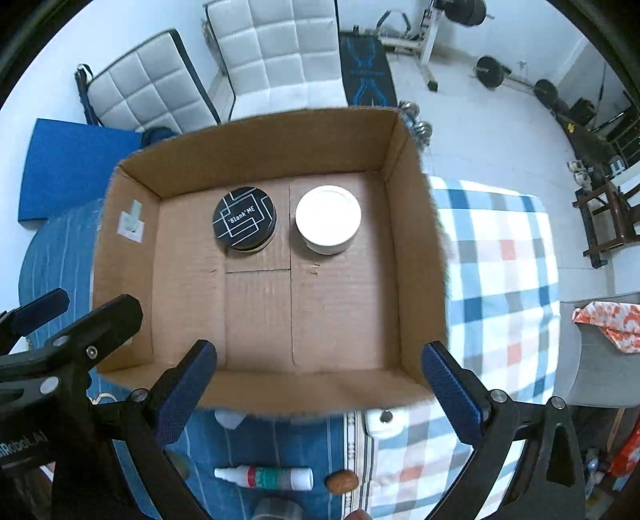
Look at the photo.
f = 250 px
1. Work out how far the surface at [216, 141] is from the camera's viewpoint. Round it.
~22 cm
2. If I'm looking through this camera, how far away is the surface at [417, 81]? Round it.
~120 cm
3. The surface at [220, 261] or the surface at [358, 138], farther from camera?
the surface at [220, 261]
